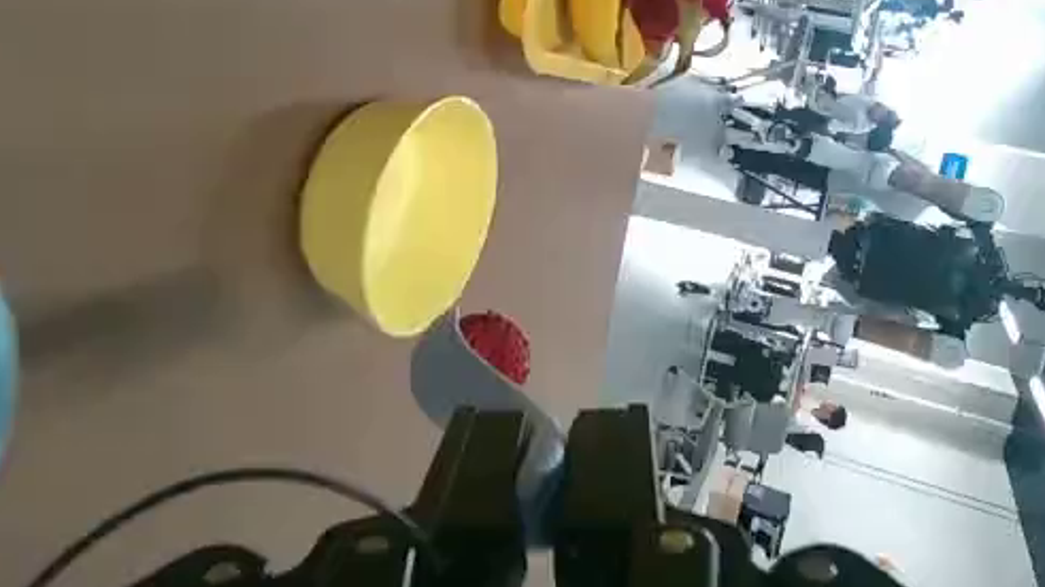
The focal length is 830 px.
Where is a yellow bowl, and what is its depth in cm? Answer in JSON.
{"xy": [401, 213], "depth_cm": 44.4}
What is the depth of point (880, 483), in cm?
617.3
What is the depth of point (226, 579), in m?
0.093
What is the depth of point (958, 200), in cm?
231.5
